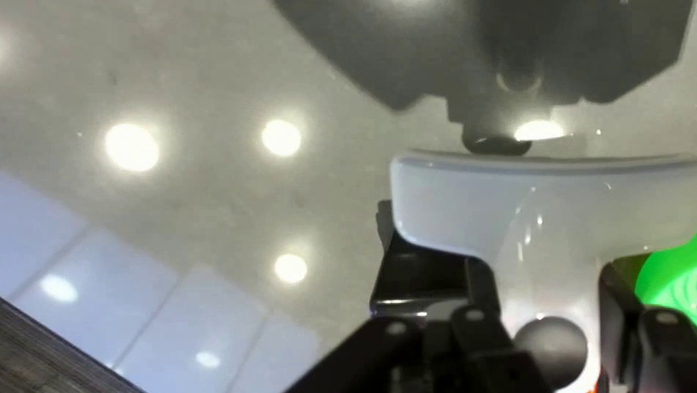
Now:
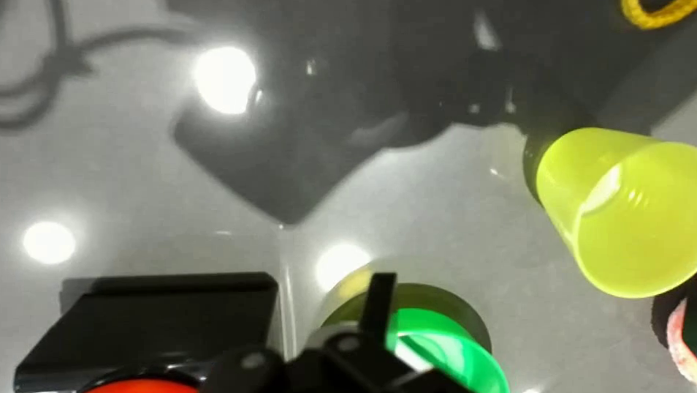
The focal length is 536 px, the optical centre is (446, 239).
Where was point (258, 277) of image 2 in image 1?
hidden
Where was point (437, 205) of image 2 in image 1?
out of view
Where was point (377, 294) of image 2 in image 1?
on the gripper
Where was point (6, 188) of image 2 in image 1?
[323, 114]
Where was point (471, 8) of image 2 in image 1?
out of view
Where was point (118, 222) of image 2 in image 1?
[424, 139]
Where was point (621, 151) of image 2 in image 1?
out of view
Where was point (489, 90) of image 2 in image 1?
out of view
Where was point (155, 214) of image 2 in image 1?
[459, 127]
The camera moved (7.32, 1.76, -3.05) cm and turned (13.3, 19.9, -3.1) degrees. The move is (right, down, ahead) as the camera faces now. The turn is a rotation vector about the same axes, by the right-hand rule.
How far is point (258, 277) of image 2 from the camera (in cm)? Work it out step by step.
In image 1: hidden, so can't triangulate
Estimated depth ≈ 31.6 cm
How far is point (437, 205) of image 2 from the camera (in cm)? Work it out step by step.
In image 1: out of view, so can't triangulate
Estimated depth ≈ 31.5 cm
